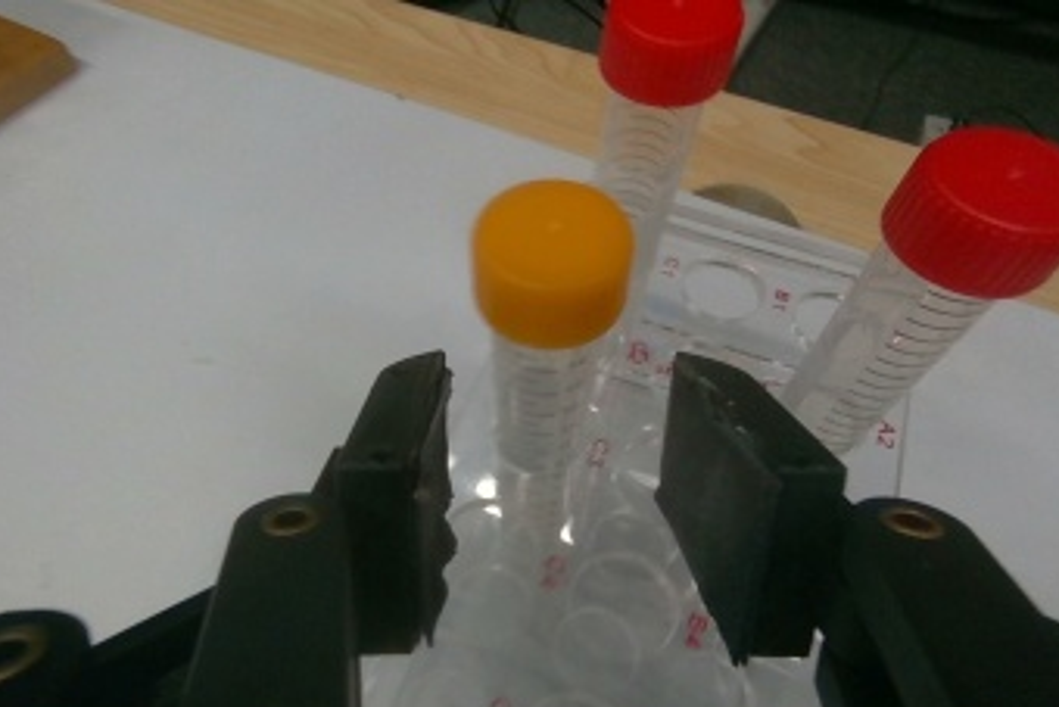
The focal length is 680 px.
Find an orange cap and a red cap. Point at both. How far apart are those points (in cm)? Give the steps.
Orange cap: at (552, 238), depth: about 8.3 cm
Red cap: at (668, 38), depth: about 9.8 cm
Difference in the image plane: about 3.7 cm
Depth difference = 9.8 - 8.3 = 1.5 cm
Total distance = sqrt(difference in the image plane^2 + depth difference^2) = sqrt(3.7^2 + 1.5^2) = 4.0 cm
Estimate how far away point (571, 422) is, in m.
0.110
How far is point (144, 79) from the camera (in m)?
0.307
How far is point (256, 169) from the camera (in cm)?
27.2
